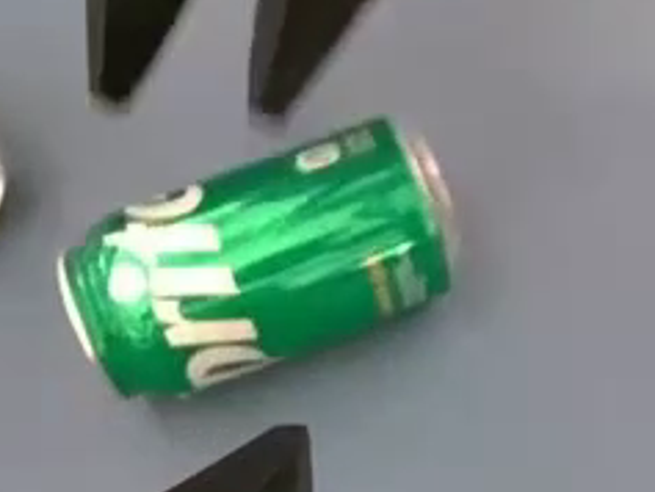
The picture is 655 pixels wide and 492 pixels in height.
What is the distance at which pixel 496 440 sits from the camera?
300 mm

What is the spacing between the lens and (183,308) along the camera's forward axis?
281 mm

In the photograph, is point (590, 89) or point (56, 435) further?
point (590, 89)

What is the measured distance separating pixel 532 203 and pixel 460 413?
0.097 meters

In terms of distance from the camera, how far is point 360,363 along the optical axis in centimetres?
32.7

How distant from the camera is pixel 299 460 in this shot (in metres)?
0.100

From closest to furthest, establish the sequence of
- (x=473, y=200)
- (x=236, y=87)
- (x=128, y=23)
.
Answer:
(x=128, y=23) < (x=473, y=200) < (x=236, y=87)

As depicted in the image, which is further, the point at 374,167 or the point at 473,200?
the point at 473,200

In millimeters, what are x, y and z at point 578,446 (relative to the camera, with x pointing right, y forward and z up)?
(86, 294, -68)

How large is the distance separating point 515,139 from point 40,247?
201 mm

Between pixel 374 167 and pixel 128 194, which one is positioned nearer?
pixel 374 167

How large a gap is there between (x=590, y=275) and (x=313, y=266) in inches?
4.52

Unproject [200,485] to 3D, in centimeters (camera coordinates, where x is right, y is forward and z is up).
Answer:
(-1.2, 8.8, -2.3)

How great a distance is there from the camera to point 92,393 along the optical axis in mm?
338

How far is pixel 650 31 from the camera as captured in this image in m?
0.404

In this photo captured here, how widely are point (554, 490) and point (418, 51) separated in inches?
8.56

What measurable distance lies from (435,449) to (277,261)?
3.36 inches

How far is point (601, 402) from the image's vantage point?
30.2 cm

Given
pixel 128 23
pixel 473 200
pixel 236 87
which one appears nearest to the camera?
pixel 128 23

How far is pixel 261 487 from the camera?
3.38 inches

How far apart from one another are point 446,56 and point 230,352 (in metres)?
0.191

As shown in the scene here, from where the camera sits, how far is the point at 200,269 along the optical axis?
11.08 inches

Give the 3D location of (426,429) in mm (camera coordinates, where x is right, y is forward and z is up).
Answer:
(35, 307, -64)
